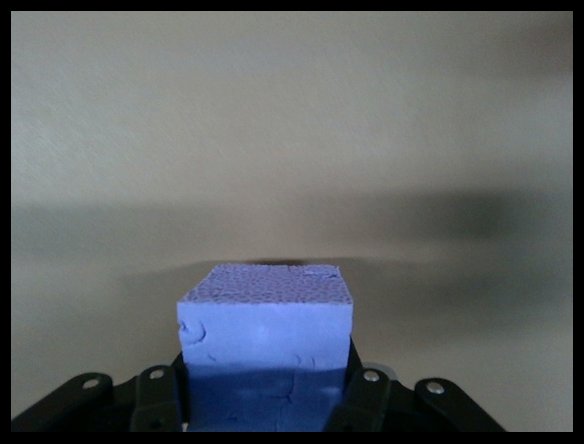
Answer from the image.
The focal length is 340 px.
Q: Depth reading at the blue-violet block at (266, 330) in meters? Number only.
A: 0.118
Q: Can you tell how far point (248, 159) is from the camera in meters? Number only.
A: 0.187
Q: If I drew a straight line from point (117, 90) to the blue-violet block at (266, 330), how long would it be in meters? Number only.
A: 0.146
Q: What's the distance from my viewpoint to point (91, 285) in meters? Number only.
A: 0.189
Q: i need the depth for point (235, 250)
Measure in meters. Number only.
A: 0.194
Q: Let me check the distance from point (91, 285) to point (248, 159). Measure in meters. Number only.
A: 0.113
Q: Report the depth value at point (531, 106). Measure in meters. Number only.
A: 0.197
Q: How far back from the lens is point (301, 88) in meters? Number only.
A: 0.184
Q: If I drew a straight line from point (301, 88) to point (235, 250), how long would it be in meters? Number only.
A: 0.097
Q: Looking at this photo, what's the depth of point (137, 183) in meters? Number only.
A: 0.183
